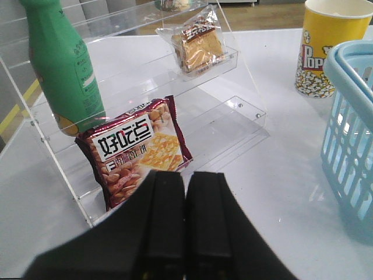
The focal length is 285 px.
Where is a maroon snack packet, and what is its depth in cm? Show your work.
Location: (136, 154)
Opposite edges: (93, 172), (180, 130)
Size in the image = √((180 - 93)² + (172 - 130)²) = 97 px
True size ≈ 13.7 cm
Distance from the camera = focal length · true size / size in the image = 285 · 13.7 / 97 = 40.3 cm
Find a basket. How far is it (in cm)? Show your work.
Location: (349, 145)
Opposite edges: (346, 41), (346, 223)
Size in the image = 223 - 41 = 182 px
True size ≈ 24.2 cm
Distance from the camera = focal length · true size / size in the image = 285 · 24.2 / 182 = 37.9 cm
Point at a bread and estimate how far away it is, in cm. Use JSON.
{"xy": [199, 47], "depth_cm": 46.9}
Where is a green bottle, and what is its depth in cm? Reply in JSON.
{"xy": [62, 64], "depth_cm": 32.4}
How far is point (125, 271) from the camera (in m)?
0.061
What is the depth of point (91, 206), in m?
0.424
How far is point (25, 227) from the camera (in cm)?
40.5
